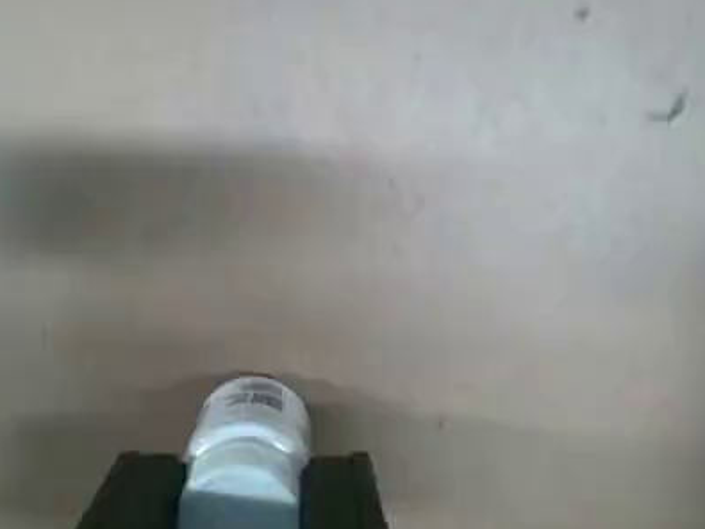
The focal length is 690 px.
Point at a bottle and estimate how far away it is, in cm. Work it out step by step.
Location: (248, 451)
Opposite edges: (187, 472), (298, 488)
Span in the image = √((298 - 187)² + (488 - 472)²) = 112 px
Real span ≈ 2.2 cm
Depth = focal length · real span / span in the image = 690 · 2.2 / 112 = 13.6 cm
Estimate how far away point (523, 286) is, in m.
0.20
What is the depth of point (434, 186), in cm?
19.3
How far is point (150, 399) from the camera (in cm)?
20.4
